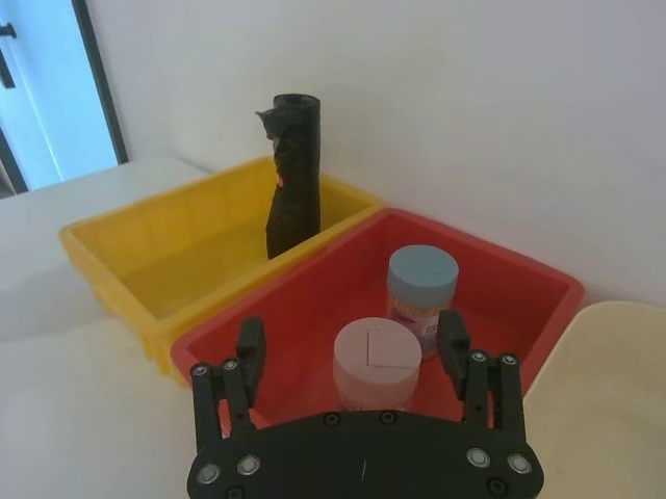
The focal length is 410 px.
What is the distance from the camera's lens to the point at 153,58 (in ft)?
1.934

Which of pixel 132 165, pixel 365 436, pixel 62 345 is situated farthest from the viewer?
pixel 132 165

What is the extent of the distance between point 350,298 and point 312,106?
0.170 meters

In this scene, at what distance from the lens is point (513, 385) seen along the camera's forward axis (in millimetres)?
141

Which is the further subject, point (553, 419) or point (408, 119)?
point (408, 119)

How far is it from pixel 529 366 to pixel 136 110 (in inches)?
28.24

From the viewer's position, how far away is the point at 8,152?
4.623 ft

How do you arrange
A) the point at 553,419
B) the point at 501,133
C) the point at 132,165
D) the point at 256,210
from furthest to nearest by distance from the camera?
the point at 132,165
the point at 256,210
the point at 501,133
the point at 553,419

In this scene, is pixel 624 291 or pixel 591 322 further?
pixel 624 291

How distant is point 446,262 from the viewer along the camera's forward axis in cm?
29.3

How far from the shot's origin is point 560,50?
0.258 meters

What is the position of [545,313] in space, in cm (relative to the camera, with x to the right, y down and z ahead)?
(16.3, 5.0, 31.3)

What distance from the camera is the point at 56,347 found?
13.06 inches

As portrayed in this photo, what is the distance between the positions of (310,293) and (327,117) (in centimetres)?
19.2

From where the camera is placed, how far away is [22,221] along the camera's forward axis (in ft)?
1.570

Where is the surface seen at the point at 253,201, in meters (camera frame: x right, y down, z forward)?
(-0.095, -0.056, 0.475)

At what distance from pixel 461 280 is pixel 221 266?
0.773ft

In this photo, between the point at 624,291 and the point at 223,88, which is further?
the point at 223,88

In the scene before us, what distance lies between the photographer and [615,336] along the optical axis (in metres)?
0.278

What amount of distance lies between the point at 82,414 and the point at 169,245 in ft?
0.599

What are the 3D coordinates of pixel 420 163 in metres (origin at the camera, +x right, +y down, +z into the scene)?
(0.077, -0.076, 0.365)

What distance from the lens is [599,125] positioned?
26.1 centimetres

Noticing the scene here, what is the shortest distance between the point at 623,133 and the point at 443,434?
0.244 m
